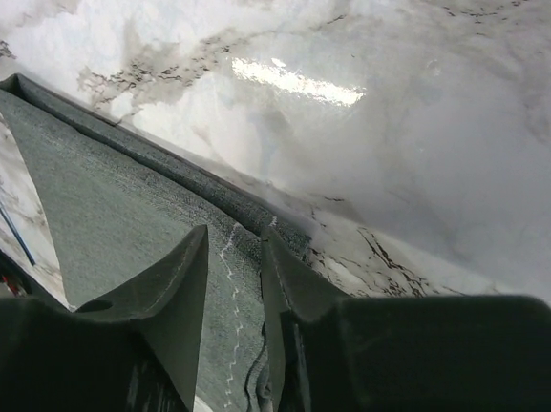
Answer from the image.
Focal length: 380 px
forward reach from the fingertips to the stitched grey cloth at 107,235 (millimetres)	79
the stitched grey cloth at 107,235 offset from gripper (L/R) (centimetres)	10 left
